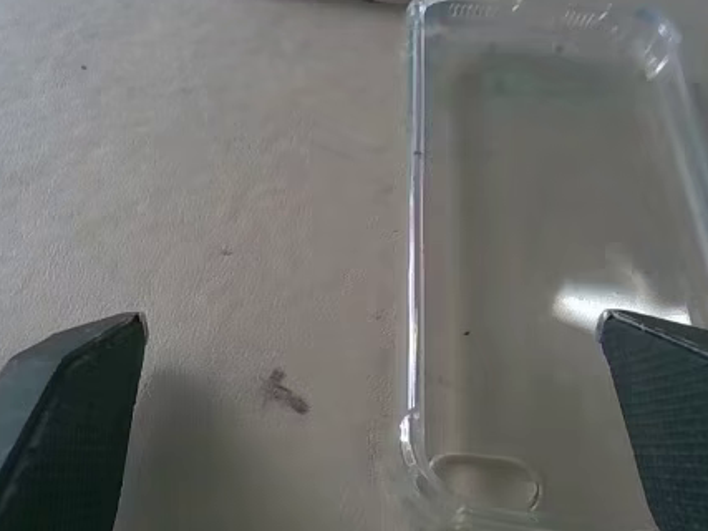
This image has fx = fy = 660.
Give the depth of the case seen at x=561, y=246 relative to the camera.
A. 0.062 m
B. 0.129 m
B. 0.129 m
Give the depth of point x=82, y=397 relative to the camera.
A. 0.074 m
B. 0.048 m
A. 0.074 m
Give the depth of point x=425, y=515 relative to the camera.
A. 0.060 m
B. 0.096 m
B. 0.096 m
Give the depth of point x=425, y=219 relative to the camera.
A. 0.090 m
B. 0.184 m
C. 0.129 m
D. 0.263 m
C. 0.129 m
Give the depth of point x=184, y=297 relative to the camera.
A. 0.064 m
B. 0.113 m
B. 0.113 m
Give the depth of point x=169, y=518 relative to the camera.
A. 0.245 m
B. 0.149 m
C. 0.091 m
C. 0.091 m
